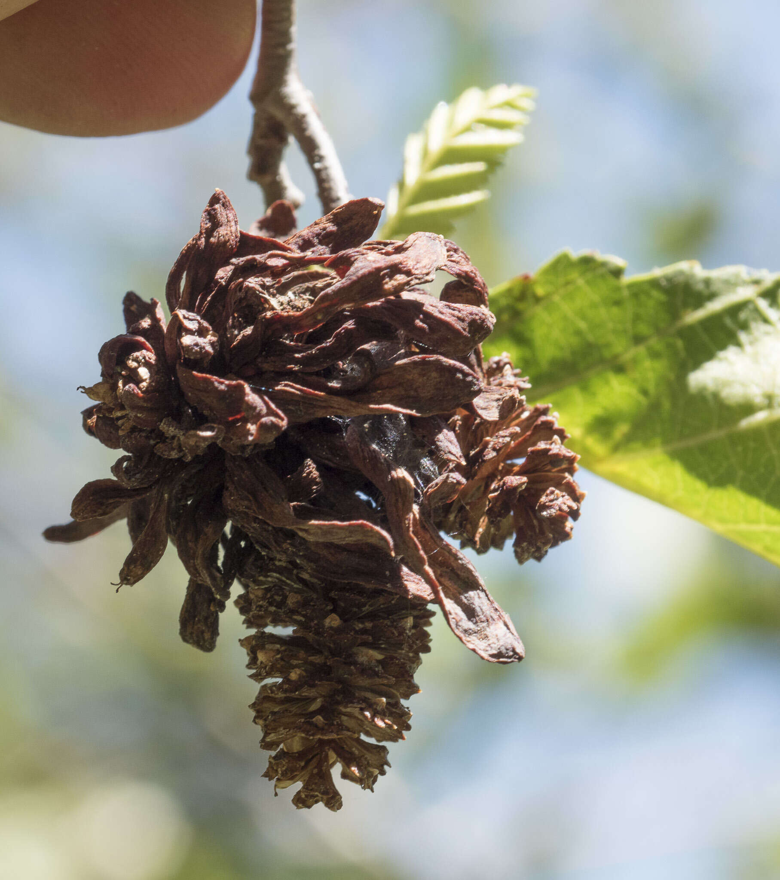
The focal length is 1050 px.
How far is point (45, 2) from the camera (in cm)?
8.3
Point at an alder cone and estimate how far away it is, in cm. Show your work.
Pixel: (322, 467)
Opposite edges: (269, 212), (384, 771)
Size in pixels = √((384 − 269)² + (771 − 212)²) = 571 px
True size ≈ 3.3 cm
Depth = focal length × true size / size in pixels = 1050 × 3.3 / 571 = 6.1 cm
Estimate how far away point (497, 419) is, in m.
0.065
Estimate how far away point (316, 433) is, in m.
0.062
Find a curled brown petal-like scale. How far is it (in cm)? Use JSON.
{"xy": [469, 602], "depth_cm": 6.0}
